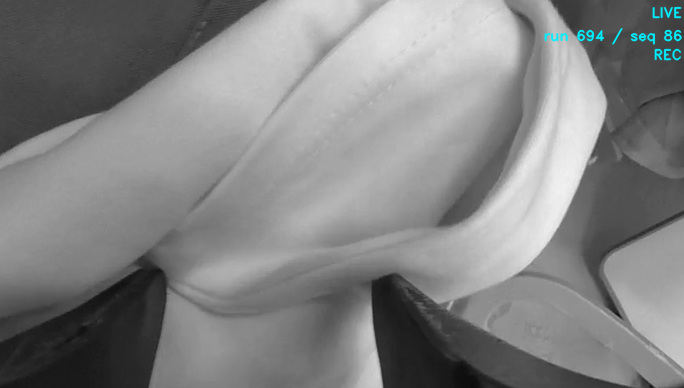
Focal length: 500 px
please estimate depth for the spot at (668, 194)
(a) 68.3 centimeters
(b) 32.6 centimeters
(a)
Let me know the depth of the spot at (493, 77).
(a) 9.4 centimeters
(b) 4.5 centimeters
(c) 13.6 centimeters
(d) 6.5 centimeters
(c)
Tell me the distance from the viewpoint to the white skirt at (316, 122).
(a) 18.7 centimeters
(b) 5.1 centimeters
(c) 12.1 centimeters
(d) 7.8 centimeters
(c)
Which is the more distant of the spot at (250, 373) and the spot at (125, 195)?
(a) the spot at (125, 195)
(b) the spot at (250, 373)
(b)
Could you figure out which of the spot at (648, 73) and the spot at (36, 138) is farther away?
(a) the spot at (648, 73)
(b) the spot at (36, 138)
(a)
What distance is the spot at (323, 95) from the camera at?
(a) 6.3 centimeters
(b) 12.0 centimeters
(b)
